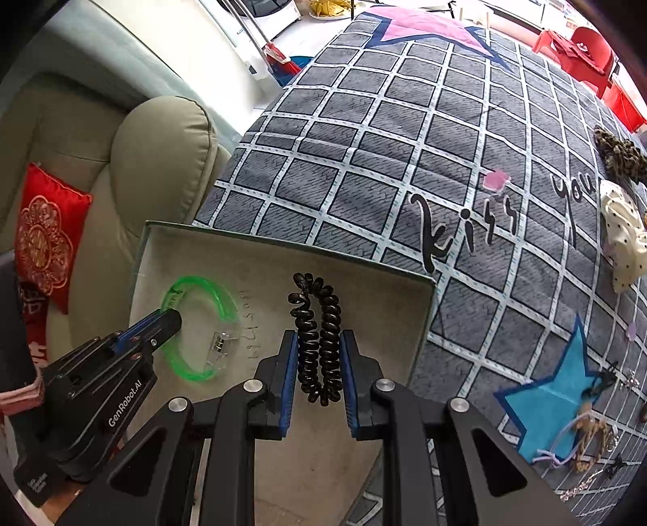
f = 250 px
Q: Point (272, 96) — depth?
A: ~92.5 cm
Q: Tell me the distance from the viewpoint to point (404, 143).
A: ~14.9 cm
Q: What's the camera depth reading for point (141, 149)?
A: ~32.4 cm
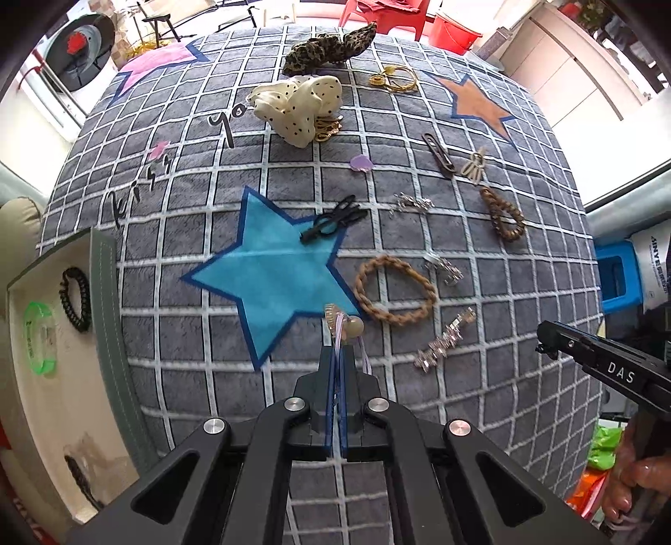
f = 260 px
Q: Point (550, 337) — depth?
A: ~14.9 cm
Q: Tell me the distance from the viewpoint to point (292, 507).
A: ~14.8 cm
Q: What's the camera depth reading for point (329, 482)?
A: ~15.7 cm
